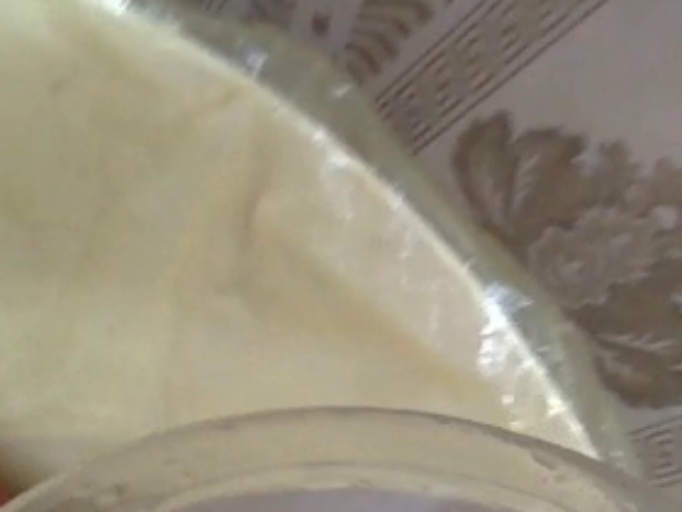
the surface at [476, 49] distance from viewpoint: 18 centimeters
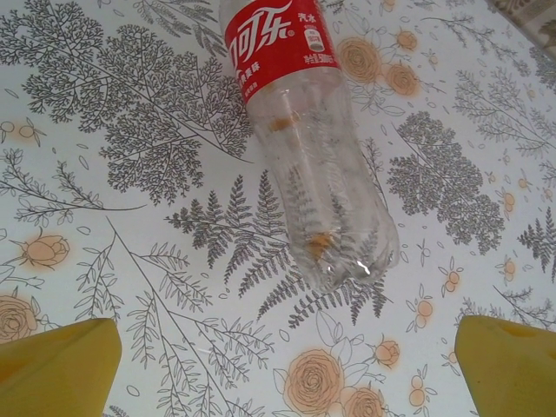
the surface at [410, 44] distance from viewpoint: 29 centimeters
